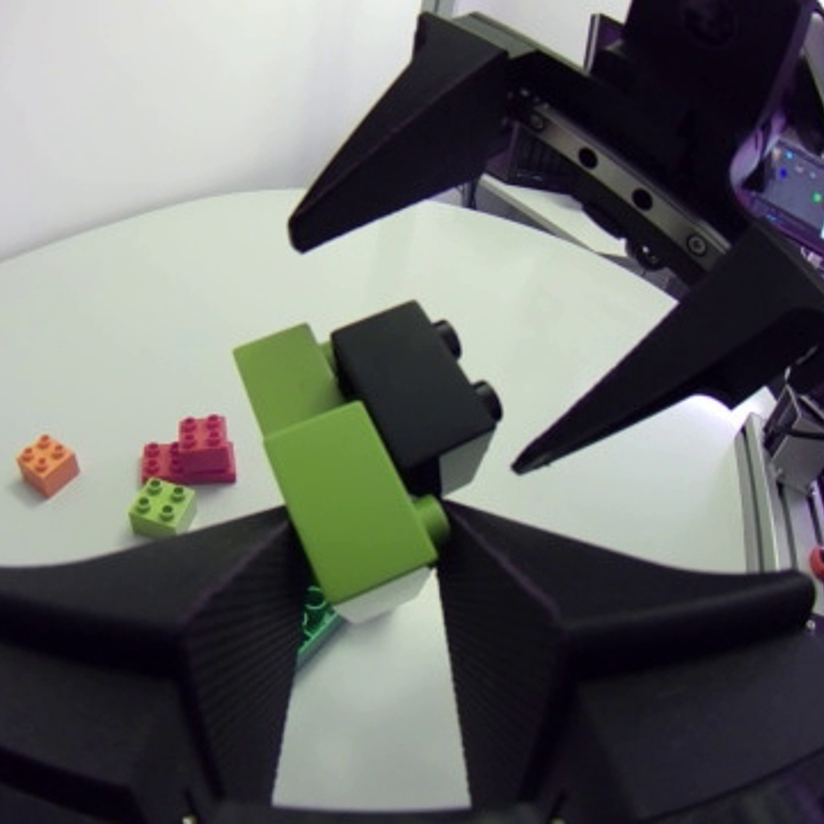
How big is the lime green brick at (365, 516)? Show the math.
Physical size: about 3.2 cm
Endpoints: (322, 414), (392, 579)
Apparent size = sqrt((392 - 322)^2 + (579 - 414)^2) = 179 px
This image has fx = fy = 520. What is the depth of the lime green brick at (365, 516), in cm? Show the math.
Depth = focal length * physical size / apparent size = 520 * 3.2 / 179 = 9.3 cm
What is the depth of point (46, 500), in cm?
28.3
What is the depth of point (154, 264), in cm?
59.1
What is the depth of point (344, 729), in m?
0.206
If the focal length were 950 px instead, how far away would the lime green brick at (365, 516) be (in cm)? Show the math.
Depth = focal length * physical size / apparent size = 950 * 3.2 / 179 = 17.0 cm
